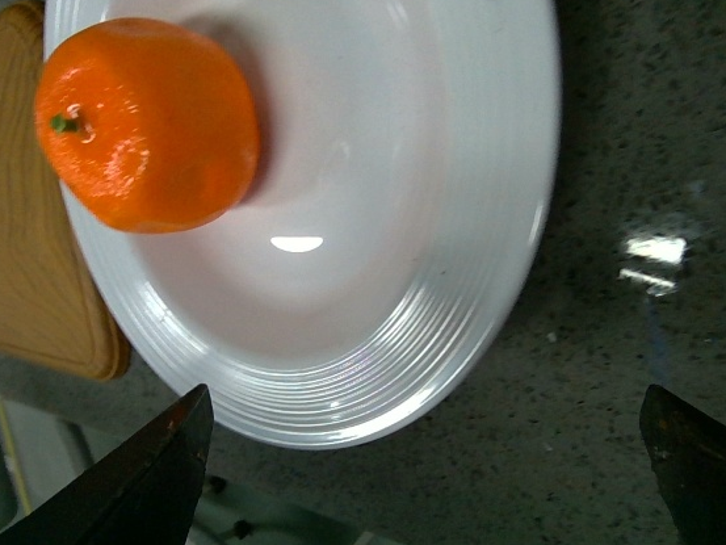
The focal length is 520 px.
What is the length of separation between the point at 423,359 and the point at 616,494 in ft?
0.258

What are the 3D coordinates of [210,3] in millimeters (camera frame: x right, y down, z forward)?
(-56, -100, 195)

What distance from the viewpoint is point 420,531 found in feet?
0.694

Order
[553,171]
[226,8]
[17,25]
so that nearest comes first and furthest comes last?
[553,171]
[226,8]
[17,25]

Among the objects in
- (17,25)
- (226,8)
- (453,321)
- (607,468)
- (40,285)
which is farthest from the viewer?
(40,285)

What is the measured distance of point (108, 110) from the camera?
0.158 meters

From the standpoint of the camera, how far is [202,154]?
6.72 inches

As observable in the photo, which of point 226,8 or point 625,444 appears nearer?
point 625,444

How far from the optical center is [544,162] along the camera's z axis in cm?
11.7

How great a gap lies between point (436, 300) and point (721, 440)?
75mm

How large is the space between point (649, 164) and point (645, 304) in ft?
0.126

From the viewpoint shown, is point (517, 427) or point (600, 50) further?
point (517, 427)

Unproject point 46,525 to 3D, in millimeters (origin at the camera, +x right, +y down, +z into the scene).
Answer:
(-39, 32, 65)

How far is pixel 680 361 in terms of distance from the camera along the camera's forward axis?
14.2 centimetres

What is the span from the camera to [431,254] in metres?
0.145

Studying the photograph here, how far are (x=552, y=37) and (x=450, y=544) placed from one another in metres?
0.184

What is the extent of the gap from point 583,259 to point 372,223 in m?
0.068

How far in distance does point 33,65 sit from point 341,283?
0.214 metres

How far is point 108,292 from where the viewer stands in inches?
9.23

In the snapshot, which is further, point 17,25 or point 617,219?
point 17,25

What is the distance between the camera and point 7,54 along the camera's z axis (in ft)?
0.940

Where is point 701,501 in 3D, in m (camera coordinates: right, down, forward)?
(0.055, 0.037, 0.083)

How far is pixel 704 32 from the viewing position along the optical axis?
0.124 metres
